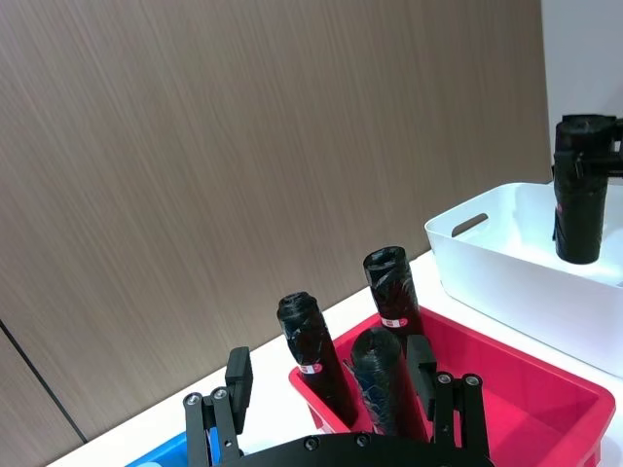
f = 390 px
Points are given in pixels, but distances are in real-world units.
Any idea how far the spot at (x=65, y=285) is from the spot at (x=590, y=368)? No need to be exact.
0.61 m
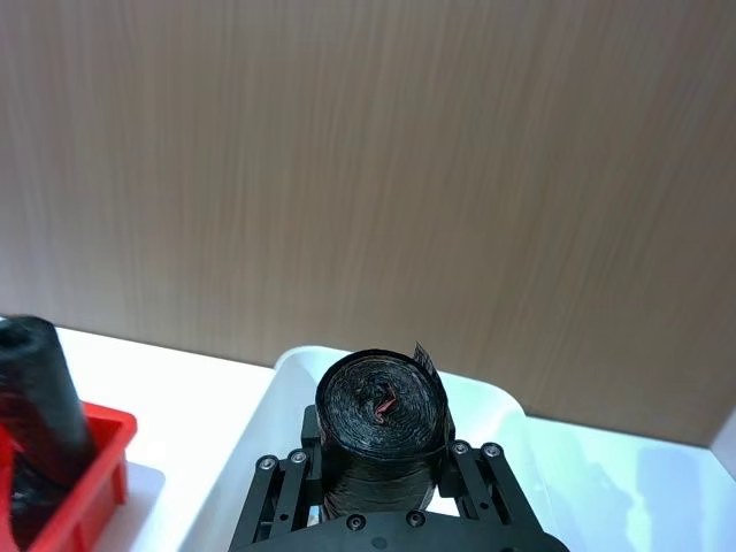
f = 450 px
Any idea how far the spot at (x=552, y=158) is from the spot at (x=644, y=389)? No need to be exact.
0.29 m
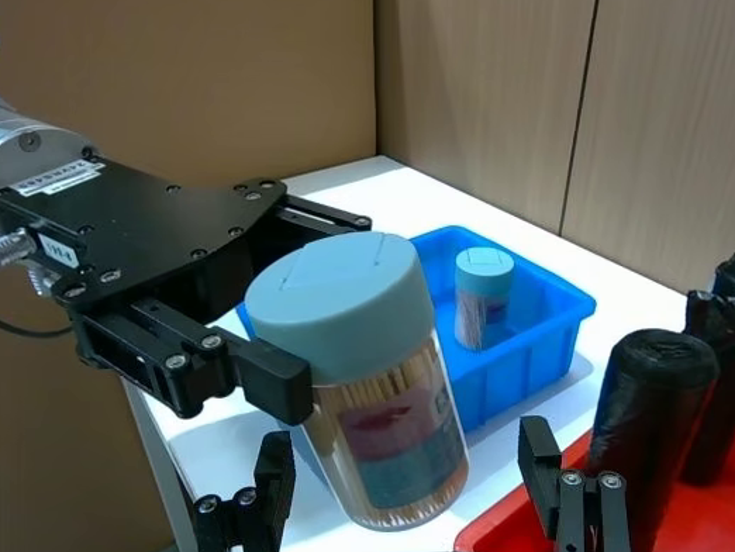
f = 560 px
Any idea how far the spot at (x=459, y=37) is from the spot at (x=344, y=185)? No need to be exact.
0.26 m
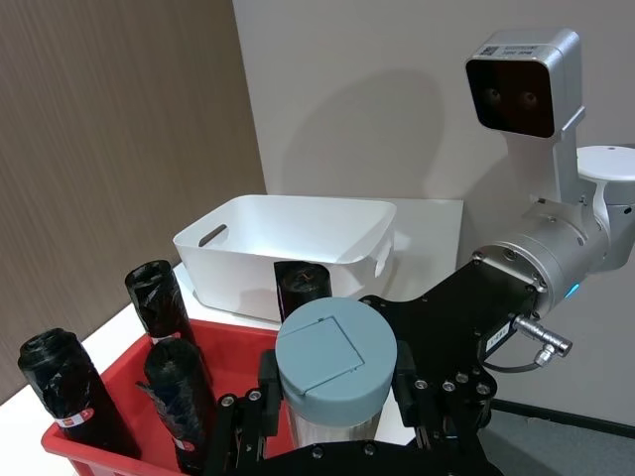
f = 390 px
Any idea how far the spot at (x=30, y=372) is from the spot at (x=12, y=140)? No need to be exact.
0.32 m
